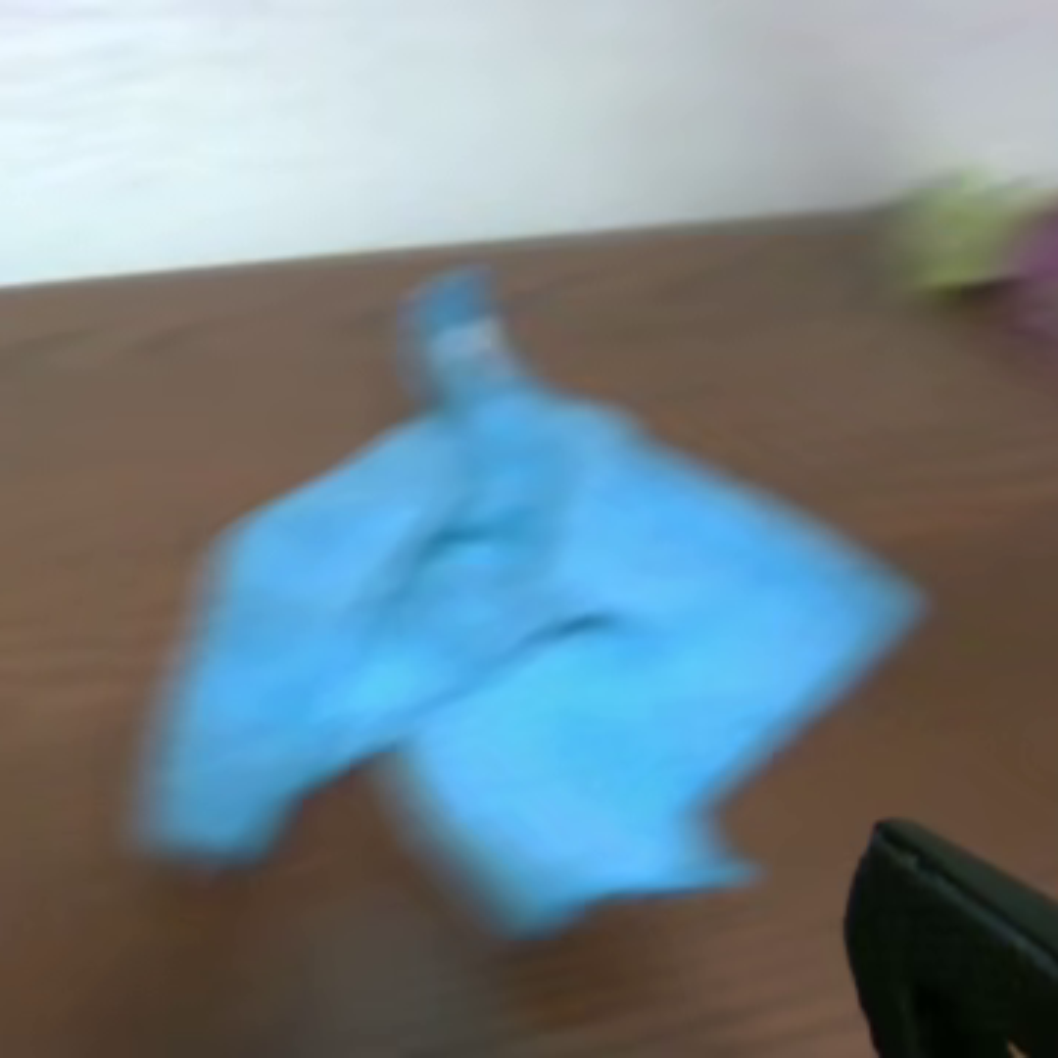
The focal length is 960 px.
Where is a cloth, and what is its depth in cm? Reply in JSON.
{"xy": [524, 606], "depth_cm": 34.6}
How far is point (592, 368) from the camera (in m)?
0.523
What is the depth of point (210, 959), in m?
0.251
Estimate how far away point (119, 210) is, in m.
0.590
